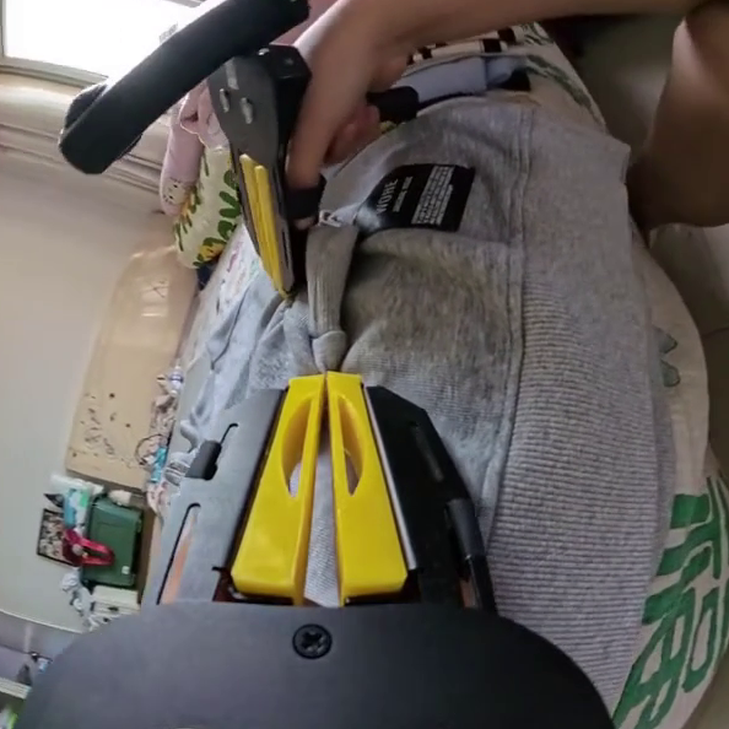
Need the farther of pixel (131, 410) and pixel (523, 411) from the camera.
pixel (131, 410)

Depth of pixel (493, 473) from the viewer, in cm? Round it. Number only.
22

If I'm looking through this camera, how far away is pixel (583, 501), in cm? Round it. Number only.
19

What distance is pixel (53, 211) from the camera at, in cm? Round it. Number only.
297

